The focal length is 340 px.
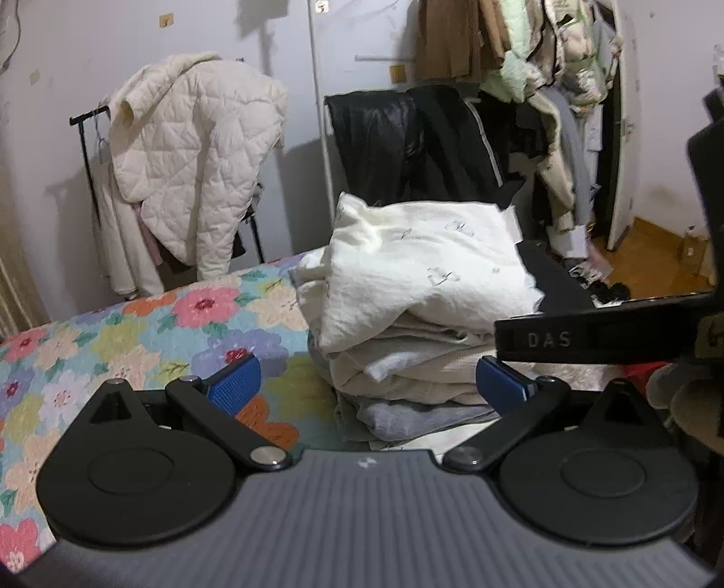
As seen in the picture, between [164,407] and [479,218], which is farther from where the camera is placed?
[479,218]

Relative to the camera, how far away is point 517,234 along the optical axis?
1.168 meters

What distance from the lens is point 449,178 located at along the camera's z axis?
1107mm

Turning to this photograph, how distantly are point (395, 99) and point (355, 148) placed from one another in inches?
9.38

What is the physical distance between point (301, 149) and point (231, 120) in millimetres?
511

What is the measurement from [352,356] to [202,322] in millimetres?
420

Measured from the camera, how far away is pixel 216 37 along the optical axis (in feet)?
3.019

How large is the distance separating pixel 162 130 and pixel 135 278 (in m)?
0.437

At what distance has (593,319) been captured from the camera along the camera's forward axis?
0.098m

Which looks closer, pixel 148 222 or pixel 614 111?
pixel 148 222

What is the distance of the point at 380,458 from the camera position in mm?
61

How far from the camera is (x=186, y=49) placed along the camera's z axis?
0.899m

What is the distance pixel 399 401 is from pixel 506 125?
1296 mm

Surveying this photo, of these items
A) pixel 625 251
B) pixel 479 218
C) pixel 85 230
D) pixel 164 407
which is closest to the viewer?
pixel 164 407

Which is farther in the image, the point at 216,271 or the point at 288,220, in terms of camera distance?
the point at 288,220

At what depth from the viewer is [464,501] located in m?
0.048

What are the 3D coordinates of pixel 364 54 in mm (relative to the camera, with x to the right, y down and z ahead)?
(0, -943, 1164)

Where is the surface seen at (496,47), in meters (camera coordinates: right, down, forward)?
(0.403, -0.721, 0.787)

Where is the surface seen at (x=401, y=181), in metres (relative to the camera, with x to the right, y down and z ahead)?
(0.122, -0.342, 1.092)

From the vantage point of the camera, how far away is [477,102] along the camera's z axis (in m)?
1.146

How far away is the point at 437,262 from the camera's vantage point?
25.8cm

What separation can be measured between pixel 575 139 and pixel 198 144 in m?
1.443

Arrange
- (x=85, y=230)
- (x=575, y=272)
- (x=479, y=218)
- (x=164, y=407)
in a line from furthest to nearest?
1. (x=575, y=272)
2. (x=85, y=230)
3. (x=479, y=218)
4. (x=164, y=407)
